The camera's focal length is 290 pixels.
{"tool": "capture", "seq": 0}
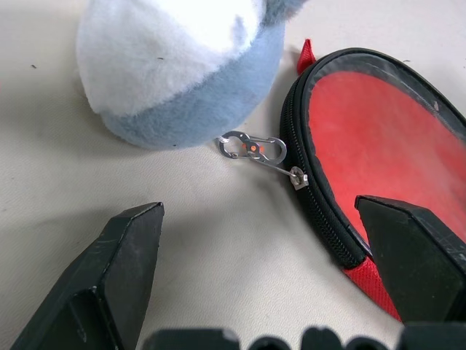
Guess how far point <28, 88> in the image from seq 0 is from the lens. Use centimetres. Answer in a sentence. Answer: Looking through the camera, point <28, 88> in the image from seq 0 is about 12.2 cm away.
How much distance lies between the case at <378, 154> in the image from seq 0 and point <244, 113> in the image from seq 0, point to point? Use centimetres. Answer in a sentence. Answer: A straight line from the case at <378, 154> in the image from seq 0 to point <244, 113> in the image from seq 0 would be 10.6 cm long.
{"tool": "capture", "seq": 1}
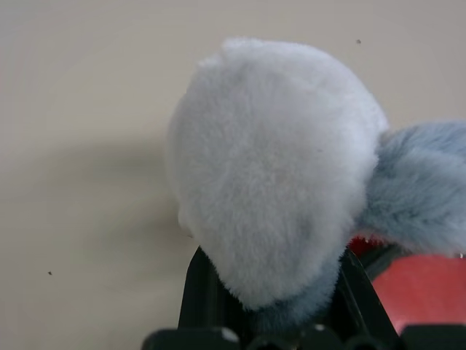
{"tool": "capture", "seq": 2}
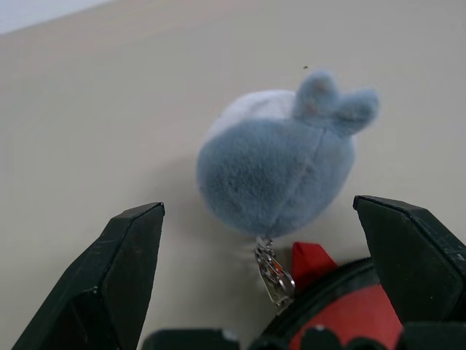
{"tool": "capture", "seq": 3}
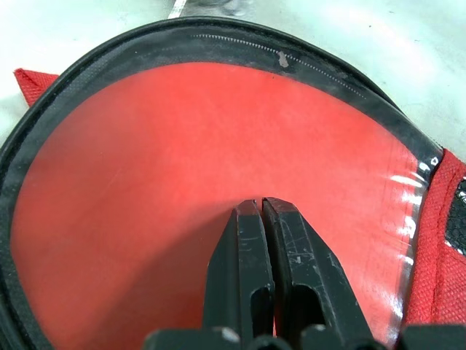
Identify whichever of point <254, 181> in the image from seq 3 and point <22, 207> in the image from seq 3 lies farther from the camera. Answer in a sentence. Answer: Of point <254, 181> in the image from seq 3 and point <22, 207> in the image from seq 3, the more distant from the viewpoint is point <254, 181> in the image from seq 3.
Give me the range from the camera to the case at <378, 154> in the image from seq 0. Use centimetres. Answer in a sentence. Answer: The range from the camera to the case at <378, 154> in the image from seq 0 is 17.3 cm.
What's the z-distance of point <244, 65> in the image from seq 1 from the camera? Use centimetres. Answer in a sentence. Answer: As far as I can tell, point <244, 65> in the image from seq 1 is 7.0 cm from the camera.
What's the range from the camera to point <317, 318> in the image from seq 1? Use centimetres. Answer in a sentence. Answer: Point <317, 318> in the image from seq 1 lies at roughly 6.4 cm from the camera.
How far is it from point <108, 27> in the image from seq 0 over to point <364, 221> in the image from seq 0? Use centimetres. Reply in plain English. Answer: Straight-line distance, point <108, 27> in the image from seq 0 to point <364, 221> in the image from seq 0: 10.1 cm.
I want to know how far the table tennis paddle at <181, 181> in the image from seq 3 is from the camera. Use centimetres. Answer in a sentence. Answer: The range from the camera to the table tennis paddle at <181, 181> in the image from seq 3 is 11.0 cm.
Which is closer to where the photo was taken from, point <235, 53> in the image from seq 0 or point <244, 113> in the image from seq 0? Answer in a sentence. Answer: Comparing how far point <235, 53> in the image from seq 0 and point <244, 113> in the image from seq 0 are from the camera, the nearer is point <235, 53> in the image from seq 0.
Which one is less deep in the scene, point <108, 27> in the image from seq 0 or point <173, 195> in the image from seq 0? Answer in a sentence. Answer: Between point <173, 195> in the image from seq 0 and point <108, 27> in the image from seq 0, the nearer to the camera turns out to be point <108, 27> in the image from seq 0.
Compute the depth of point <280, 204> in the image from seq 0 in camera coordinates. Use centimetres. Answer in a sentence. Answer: From the lens, point <280, 204> in the image from seq 0 is about 15.1 cm away.
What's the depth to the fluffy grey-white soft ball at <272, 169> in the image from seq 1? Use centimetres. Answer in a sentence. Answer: The distance between the lens and the fluffy grey-white soft ball at <272, 169> in the image from seq 1 is 6.0 cm.
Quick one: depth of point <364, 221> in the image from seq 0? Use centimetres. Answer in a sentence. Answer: Relative to the camera, point <364, 221> in the image from seq 0 sits at a depth of 9.8 cm.
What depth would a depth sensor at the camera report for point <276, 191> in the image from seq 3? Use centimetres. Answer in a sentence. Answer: Measured from the camera, point <276, 191> in the image from seq 3 is 11.9 cm away.
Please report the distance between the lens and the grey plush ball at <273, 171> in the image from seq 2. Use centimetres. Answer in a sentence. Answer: The grey plush ball at <273, 171> in the image from seq 2 appears at a camera distance of 11.5 cm.
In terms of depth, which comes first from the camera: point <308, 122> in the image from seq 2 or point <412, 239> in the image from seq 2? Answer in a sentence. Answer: Checking point <308, 122> in the image from seq 2 against point <412, 239> in the image from seq 2, the one with less depth is point <412, 239> in the image from seq 2.
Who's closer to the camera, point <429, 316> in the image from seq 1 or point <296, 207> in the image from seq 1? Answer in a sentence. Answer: Point <429, 316> in the image from seq 1 and point <296, 207> in the image from seq 1 differ in depth, and the closer of them is point <296, 207> in the image from seq 1.
